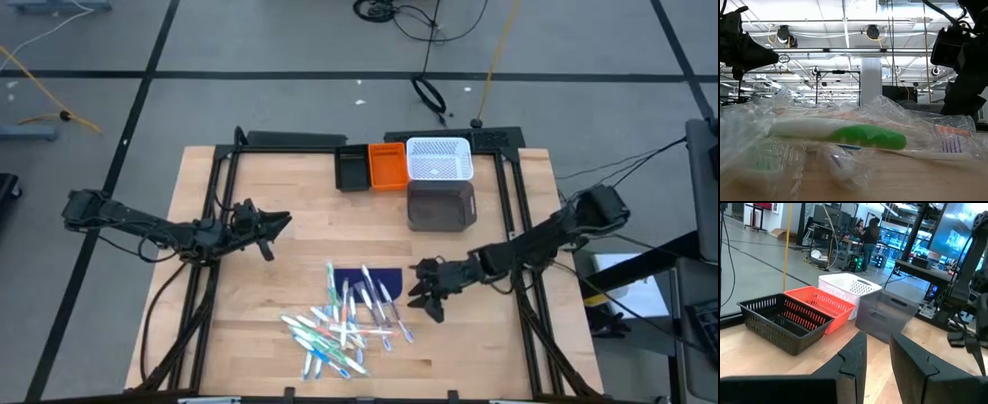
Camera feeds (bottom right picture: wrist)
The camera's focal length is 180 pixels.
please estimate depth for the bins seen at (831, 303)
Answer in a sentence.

The depth at the bins seen at (831, 303) is 50.2 centimeters.

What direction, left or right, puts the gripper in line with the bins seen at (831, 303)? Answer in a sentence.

To center on the bins seen at (831, 303), the arm must translate left.

